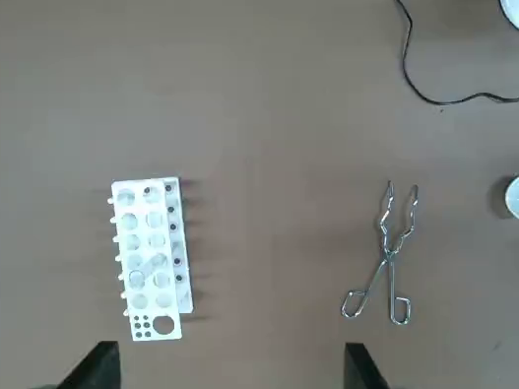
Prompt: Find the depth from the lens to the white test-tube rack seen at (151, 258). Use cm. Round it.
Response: 52

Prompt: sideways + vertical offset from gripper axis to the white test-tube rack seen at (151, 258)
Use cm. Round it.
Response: left by 14, down by 4

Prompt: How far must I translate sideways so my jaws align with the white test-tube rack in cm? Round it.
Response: left by 14

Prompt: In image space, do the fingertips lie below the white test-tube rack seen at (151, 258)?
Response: yes

